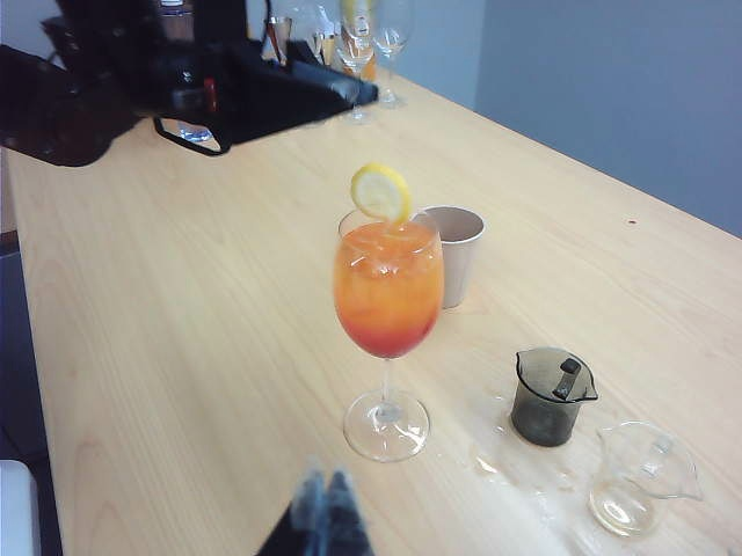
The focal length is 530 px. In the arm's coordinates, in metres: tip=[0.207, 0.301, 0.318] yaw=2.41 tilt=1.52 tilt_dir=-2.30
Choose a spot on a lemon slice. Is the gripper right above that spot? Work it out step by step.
Lemon slice: at (379, 191)
Going straight down, the gripper lands: below the picture
Offset right in the picture ≈ 0.006 m
Offset up in the picture ≈ 0.263 m
Picture right, in the arm's axes = (cos(yaw), sin(yaw)) = (cos(2.41), sin(2.41)) = (-0.744, 0.668)
Picture up, in the arm's axes = (-sin(yaw), cos(yaw)) = (-0.668, -0.744)
Move = offset right * picture right + offset up * picture up = 0.006 * (-0.744, 0.668) + 0.263 * (-0.668, -0.744) = (-0.180, -0.192) m
Goal = tip + move = (0.207, 0.301) + (-0.180, -0.192) = (0.027, 0.109) m
Length of the move = sqrt((-0.180)^2 + (-0.192)^2) = 0.263 m
Lined up (within 0.02 m)? 0.263 >= 0.02, so no
